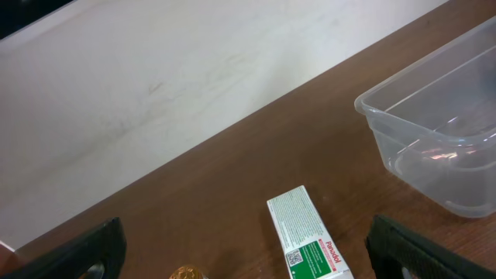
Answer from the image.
Before grasping the box at <312, 255>, does the gripper need to go left?
A: Yes B: No
B
How much more must the gripper move forward for its fingers to be level with the box at <312, 255>?
A: 91mm B: 175mm C: 25mm D: 48mm
A
The box at <312, 255> - up or down from the tool axis in the wrist image?
A: up B: down
B
